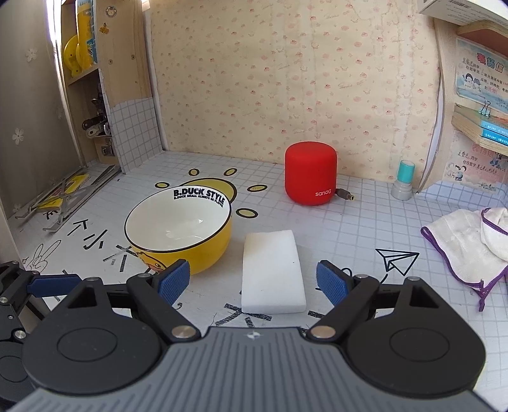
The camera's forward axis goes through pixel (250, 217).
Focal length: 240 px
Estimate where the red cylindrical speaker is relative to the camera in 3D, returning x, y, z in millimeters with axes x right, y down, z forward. (76, -60, 309)
